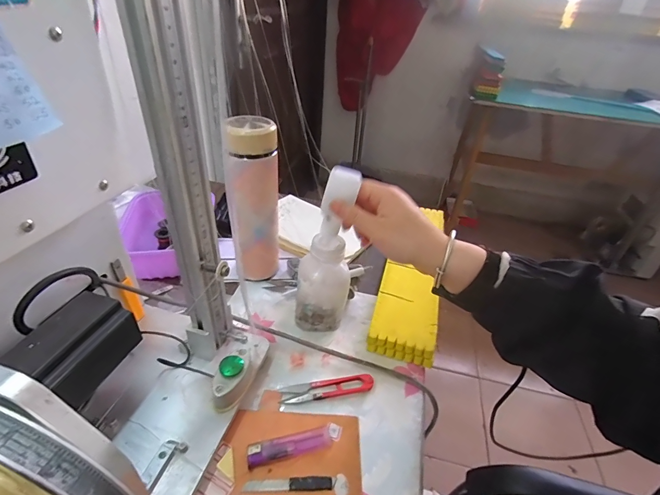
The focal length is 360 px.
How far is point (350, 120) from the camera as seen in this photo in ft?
6.028

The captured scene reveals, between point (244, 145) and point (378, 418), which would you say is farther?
point (244, 145)

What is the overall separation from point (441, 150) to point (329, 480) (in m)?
1.991

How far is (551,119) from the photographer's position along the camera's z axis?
1326 mm

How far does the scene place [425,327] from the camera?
44.2 centimetres

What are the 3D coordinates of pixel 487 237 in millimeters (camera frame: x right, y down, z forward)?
(952, -62, 2162)

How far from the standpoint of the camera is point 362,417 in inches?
14.61

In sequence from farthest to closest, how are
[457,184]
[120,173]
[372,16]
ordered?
[457,184] → [372,16] → [120,173]

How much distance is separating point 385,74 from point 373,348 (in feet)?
5.765

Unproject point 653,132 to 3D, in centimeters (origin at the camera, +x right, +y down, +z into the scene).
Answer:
(121.9, -43.5, 134.6)

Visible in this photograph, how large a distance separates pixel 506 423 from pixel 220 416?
1.000m

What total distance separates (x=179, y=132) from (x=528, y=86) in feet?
5.613

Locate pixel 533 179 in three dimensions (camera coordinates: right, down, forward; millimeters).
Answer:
(1024, -343, 1800)

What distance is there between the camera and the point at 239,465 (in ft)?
1.063

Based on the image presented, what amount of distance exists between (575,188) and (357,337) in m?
1.793

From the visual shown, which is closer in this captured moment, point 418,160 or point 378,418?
point 378,418

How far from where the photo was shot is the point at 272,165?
446mm

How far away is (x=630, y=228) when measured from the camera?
1.731m

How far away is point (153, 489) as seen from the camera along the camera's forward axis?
287mm

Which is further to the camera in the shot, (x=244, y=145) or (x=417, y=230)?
(x=244, y=145)

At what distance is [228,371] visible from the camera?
345 mm

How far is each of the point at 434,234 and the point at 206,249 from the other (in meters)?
0.219

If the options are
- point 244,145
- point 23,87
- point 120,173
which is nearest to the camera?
point 23,87
